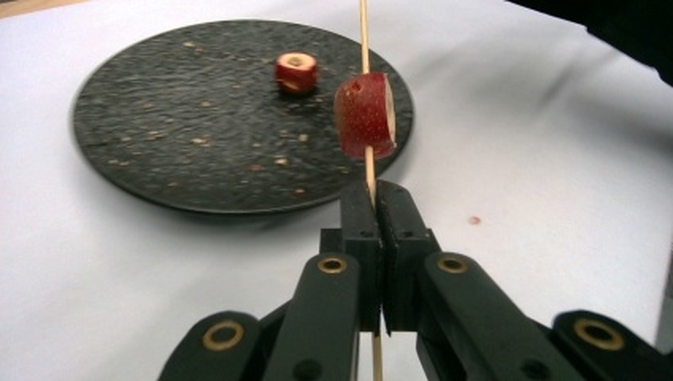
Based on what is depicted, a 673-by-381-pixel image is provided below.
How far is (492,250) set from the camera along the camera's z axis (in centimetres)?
18.6

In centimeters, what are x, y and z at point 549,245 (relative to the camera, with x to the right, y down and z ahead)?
(11.9, 3.0, 19.2)

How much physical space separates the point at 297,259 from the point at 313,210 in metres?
0.03

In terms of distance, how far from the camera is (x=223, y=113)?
228 mm

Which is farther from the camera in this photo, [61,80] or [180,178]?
[61,80]

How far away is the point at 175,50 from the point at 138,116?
0.08m

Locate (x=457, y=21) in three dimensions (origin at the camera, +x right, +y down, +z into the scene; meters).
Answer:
(0.139, -0.194, 0.392)

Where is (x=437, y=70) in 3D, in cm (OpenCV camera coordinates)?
(9.1, -10.9, 31.2)

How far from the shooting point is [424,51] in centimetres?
33.5

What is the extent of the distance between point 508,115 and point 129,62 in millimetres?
285

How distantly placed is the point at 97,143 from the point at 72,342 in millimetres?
99

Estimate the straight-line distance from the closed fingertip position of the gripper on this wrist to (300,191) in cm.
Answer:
6.9

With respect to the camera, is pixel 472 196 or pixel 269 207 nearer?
pixel 269 207

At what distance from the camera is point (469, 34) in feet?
1.22

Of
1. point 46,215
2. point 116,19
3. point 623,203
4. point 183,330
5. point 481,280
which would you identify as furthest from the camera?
point 116,19

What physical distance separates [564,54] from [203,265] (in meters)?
0.40

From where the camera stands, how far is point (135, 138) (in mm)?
195

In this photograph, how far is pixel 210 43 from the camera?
0.895ft

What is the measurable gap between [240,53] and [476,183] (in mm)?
205

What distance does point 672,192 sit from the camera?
0.23 m

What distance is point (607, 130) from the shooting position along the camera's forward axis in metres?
0.27

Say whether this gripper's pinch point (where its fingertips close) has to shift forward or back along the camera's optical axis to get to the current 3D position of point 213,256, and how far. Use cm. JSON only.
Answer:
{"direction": "forward", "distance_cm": 5.5}

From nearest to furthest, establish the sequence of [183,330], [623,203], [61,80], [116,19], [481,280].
[481,280]
[183,330]
[623,203]
[61,80]
[116,19]

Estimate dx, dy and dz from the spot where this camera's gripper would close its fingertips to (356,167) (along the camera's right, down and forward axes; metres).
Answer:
(0.001, -0.020, 0.079)

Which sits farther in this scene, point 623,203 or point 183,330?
point 623,203

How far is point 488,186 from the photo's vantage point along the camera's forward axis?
0.717ft

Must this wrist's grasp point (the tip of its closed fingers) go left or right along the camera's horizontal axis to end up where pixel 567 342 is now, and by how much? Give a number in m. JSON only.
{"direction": "right", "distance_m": 0.027}
